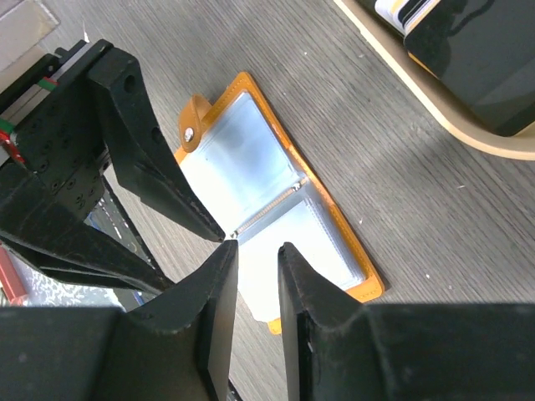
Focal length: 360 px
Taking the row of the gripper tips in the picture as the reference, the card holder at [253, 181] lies above it.
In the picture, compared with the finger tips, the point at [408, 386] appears lower.
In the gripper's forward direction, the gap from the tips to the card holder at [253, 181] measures 8 cm.
